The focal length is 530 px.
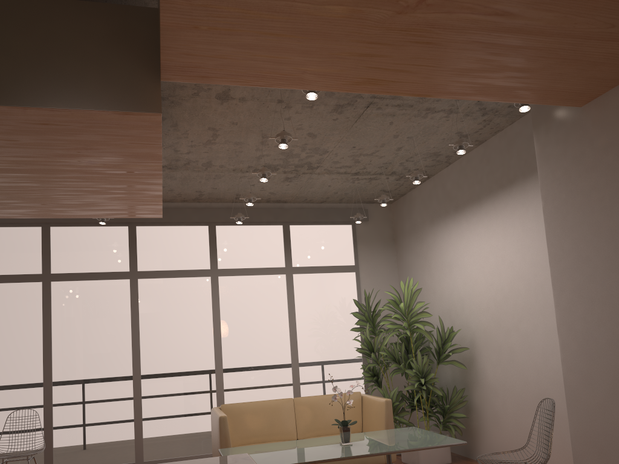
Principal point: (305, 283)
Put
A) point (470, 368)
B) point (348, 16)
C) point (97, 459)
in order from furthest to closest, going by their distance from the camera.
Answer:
point (97, 459) > point (470, 368) > point (348, 16)

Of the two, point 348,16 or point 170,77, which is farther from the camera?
point 170,77

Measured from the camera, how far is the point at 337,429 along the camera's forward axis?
5.91 metres

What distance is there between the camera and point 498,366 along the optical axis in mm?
5515

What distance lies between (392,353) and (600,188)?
323 cm

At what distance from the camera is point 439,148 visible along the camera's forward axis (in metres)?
5.70

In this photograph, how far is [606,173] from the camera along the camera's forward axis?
323cm

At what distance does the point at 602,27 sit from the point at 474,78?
0.63m

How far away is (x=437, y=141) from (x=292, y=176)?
5.67 ft

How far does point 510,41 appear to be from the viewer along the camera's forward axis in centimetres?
257

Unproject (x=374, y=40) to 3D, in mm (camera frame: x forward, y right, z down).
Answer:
(2487, 322, -1133)

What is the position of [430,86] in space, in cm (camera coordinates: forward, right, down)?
(297, 70, -110)

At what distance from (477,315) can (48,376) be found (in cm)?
506

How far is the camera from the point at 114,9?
2707 mm

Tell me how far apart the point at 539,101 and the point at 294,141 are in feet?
8.25

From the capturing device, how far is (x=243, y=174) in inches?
242

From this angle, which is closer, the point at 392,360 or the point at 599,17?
the point at 599,17

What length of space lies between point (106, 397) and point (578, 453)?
17.1 feet

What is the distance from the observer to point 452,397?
19.8 ft

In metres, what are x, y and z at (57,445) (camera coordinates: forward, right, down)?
(6.34, -2.95, 1.92)

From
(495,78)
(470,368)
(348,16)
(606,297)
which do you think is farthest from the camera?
(470,368)

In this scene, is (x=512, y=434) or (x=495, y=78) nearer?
(x=495, y=78)

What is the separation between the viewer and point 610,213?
3.21 metres
